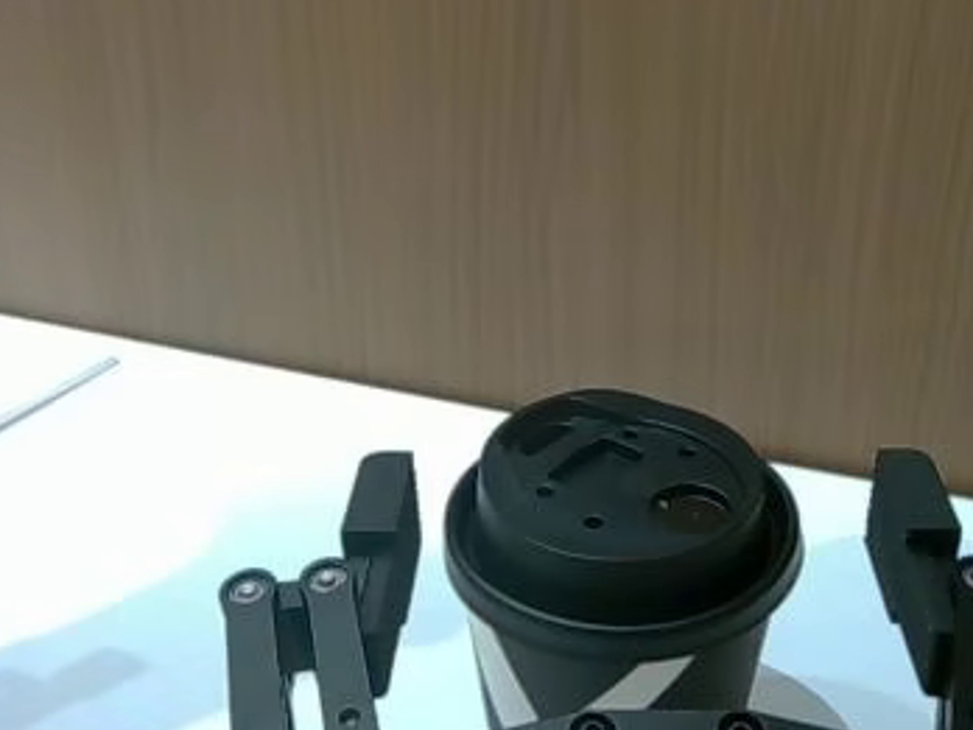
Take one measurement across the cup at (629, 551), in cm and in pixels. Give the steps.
True size ≈ 8.6 cm
Edge pixels: (449, 566), (798, 538)
Size in the image = sqrt((798 - 449)^2 + (566 - 538)^2) = 350 px
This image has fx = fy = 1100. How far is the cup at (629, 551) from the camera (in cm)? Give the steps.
Depth = focal length * true size / size in the image = 1100 * 8.6 / 350 = 27.0 cm
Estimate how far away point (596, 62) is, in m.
0.44
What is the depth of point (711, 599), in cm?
25.3
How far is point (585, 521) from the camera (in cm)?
26.6
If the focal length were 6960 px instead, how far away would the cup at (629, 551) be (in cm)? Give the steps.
Depth = focal length * true size / size in the image = 6960 * 8.6 / 350 = 171.0 cm
